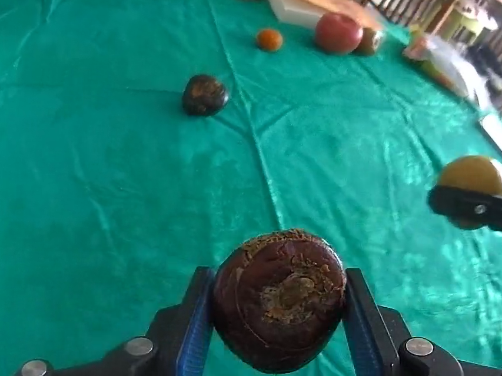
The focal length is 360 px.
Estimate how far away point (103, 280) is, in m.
0.205
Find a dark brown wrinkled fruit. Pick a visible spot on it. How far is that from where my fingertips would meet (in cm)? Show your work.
Where the fingertips would meet: pixel (275, 278), depth ≈ 13.1 cm
Dark brown wrinkled fruit: pixel (279, 300), depth ≈ 10.0 cm
Forward = object depth − fingertip depth = 10.0 − 13.1 = -3.1 cm
Right of the fingertips ≈ 0.1 cm
Down from the fingertips ≈ -0.2 cm
Straight-line distance = √(forward² + right² + down²) = √((-3.1)² + 0.1² + (-0.2)²) = 3.1 cm
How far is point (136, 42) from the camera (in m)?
0.361
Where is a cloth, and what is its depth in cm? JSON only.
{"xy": [82, 202], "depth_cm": 23.1}
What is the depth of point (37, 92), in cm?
27.0
